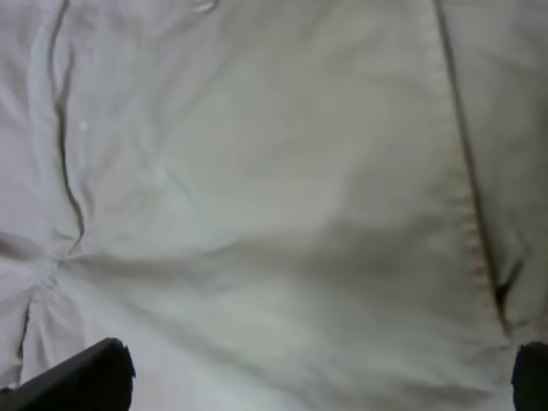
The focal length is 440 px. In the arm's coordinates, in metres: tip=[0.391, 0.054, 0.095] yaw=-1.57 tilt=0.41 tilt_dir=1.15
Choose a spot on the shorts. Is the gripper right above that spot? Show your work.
Shorts: at (227, 151)
Spot straight below the gripper: (412, 227)
Gap right in the image ≈ -0.091 m
Gap up in the image ≈ 0.027 m
Image right, in the arm's axes = (cos(yaw), sin(yaw)) = (cos(-1.57), sin(-1.57)) = (0.001, -1.000)
Image up, in the arm's axes = (-sin(yaw), cos(yaw)) = (1.000, 0.001)
Move = gap right × image right + gap up × image up = -0.091 × (0.001, -1.000) + 0.027 × (1.000, 0.001) = (0.027, 0.091) m
Goal = tip + move = (0.391, 0.054) + (0.027, 0.091) = (0.418, 0.145) m
Distance to move = √(0.027² + 0.091²) = 0.095 m
Lined up (within 0.02 m)? 0.095 ≥ 0.02, so no
